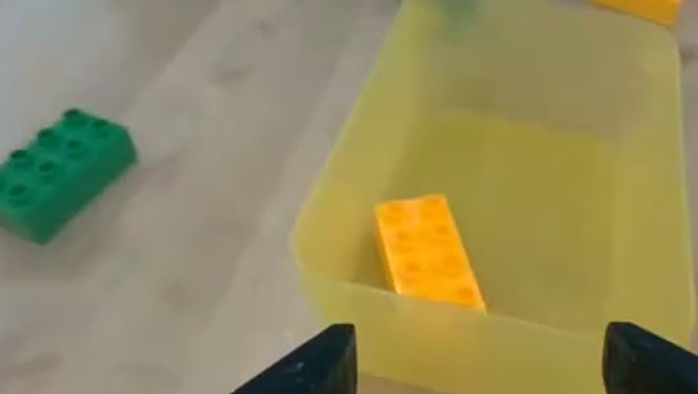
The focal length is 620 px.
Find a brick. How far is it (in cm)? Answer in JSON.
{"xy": [426, 264], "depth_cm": 24.0}
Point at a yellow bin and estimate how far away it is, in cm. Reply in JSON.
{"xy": [515, 116], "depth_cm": 32.4}
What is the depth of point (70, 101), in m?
0.322
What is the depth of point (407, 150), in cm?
31.1
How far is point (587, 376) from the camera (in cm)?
19.0
